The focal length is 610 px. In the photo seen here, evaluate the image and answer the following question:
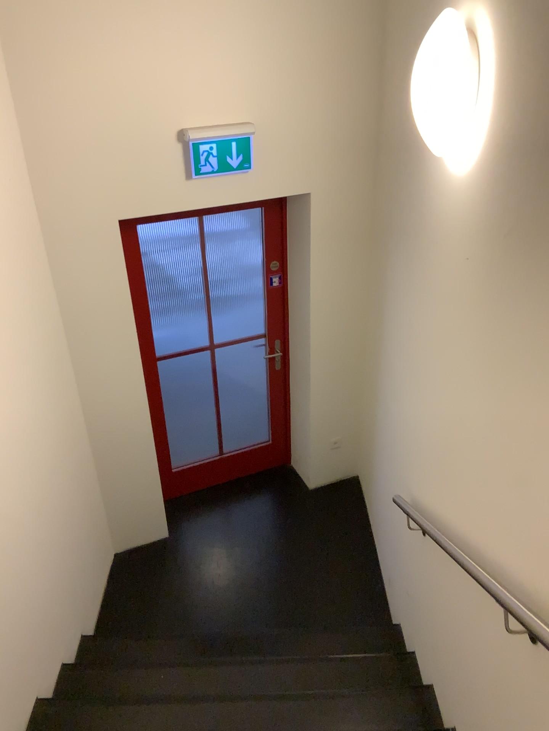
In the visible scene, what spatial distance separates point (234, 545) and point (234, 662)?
111 cm

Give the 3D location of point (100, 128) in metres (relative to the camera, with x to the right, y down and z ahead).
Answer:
(-0.77, -1.02, 2.70)

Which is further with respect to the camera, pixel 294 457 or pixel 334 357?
pixel 294 457

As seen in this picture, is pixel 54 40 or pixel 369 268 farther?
pixel 369 268

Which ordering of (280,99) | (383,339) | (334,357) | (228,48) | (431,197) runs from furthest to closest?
1. (334,357)
2. (383,339)
3. (280,99)
4. (228,48)
5. (431,197)

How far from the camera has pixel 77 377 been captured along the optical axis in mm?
3176

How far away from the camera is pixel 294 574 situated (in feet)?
12.0

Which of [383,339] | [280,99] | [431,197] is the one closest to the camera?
[431,197]

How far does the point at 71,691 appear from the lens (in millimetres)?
2635

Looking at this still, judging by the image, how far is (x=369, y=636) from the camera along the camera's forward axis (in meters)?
3.05

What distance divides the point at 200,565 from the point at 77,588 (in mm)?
847

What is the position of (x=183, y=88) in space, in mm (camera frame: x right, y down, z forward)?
(-410, -1224, 2768)

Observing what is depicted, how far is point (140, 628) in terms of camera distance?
3180mm

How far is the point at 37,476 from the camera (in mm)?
2596

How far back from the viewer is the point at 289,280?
381 centimetres

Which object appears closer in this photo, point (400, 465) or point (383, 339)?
point (400, 465)

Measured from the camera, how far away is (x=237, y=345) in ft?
13.2

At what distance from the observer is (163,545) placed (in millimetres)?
3900

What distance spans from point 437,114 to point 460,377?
816 millimetres

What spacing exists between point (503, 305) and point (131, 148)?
6.31ft

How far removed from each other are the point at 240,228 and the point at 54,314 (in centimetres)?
125

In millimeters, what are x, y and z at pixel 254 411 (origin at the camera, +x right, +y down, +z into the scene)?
(-133, 380, 4305)

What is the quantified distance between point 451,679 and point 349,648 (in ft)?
2.77
